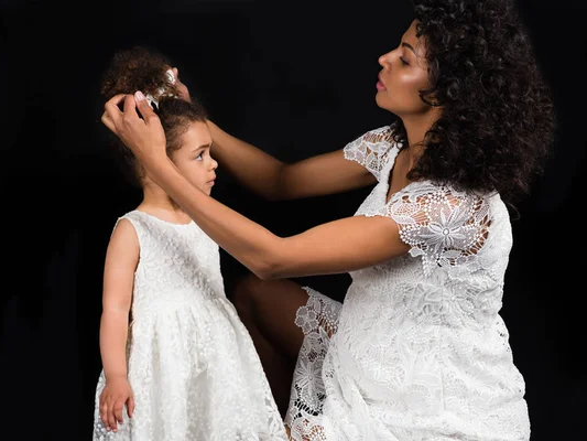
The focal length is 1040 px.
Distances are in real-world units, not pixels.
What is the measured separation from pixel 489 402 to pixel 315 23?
127 centimetres

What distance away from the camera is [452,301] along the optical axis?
248 centimetres

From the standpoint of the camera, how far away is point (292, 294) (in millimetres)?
2818

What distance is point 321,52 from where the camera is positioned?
314 centimetres

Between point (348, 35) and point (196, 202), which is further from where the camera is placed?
point (348, 35)

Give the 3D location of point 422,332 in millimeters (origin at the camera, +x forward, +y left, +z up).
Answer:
(2493, -308, -267)

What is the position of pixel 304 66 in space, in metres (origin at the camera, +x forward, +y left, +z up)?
(3.14, -0.03, 0.46)

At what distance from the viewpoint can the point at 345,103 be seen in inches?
125

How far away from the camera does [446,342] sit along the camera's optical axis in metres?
2.49

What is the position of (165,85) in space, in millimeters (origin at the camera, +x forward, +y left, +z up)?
(2497, 305, 322)

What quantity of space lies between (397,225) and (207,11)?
1.05 metres

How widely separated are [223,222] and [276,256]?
148mm

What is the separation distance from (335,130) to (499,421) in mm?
1079

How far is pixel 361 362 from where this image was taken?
2504mm

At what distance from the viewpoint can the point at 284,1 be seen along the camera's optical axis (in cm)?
311

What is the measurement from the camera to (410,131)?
2531 millimetres

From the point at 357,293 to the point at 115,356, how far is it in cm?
64

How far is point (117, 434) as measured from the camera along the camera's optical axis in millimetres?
2316

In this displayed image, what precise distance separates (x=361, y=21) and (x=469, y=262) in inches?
39.9

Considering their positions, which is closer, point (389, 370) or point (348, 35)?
point (389, 370)

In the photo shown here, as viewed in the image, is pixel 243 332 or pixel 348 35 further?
pixel 348 35
